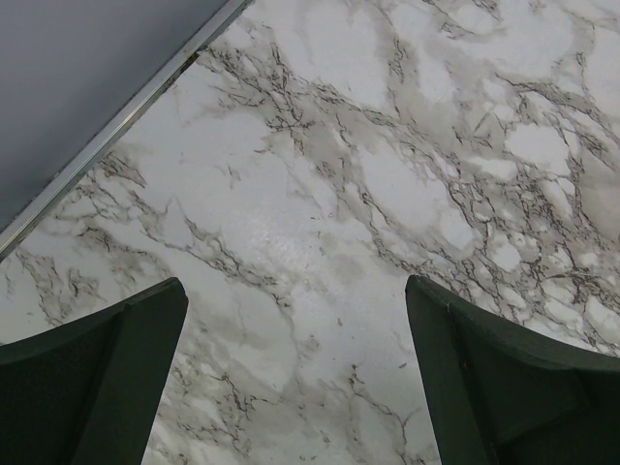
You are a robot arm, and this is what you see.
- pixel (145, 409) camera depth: 11.2 cm.
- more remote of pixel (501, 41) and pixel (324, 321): Pixel (501, 41).
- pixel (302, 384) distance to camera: 26.9 cm.
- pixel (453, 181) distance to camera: 30.1 cm.
